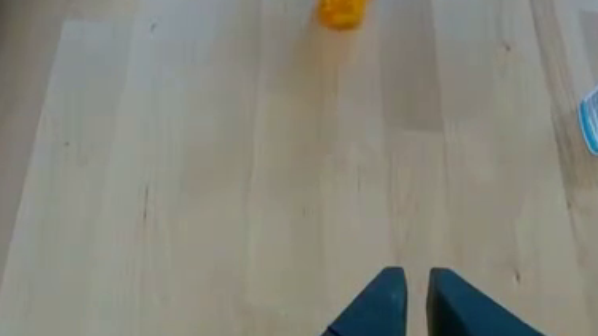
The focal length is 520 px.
What's the range from the camera to the point at x=314, y=290?
335 mm

distance the point at x=172, y=210 and the point at x=163, y=13
165 mm

Give me the range from the camera to the point at x=371, y=300.
85 mm

depth of the point at x=495, y=290
338 mm

depth of the point at x=54, y=187
357 mm

Can you tell how far the point at x=163, y=13 is from the camera?
426 mm

If I drew a straight line from the point at x=37, y=255 to the point at x=495, y=290, how long would it be?
296 mm

